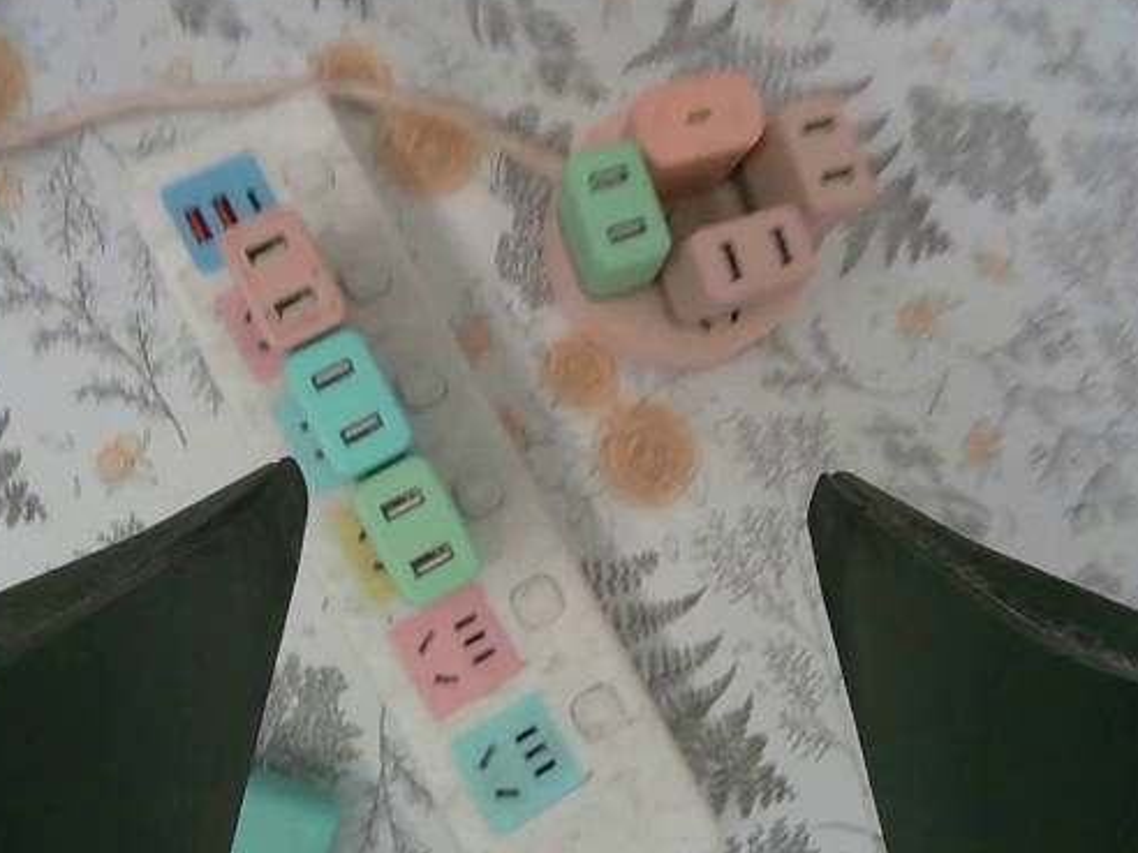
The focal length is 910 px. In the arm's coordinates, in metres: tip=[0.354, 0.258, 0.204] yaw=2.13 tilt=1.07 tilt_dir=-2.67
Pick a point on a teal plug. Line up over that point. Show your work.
Teal plug: pixel (611, 213)
Going straight down, the gripper lands at: (489, 519)
Gap right in the picture ≈ 0.033 m
Gap up in the picture ≈ 0.094 m
Picture right, in the arm's axes = (cos(yaw), sin(yaw)) = (cos(2.13), sin(2.13)) = (-0.531, 0.848)
Picture up, in the arm's axes = (-sin(yaw), cos(yaw)) = (-0.848, -0.531)
Move = gap right * picture right + gap up * picture up = 0.033 * (-0.531, 0.848) + 0.094 * (-0.848, -0.531) = (-0.097, -0.022) m
New position = tip + move = (0.354, 0.258) + (-0.097, -0.022) = (0.257, 0.236) m
Distance to move = sqrt((-0.097)^2 + (-0.022)^2) = 0.099 m
Lined up to begin with (within 0.02 m)? 0.099 >= 0.02, so no
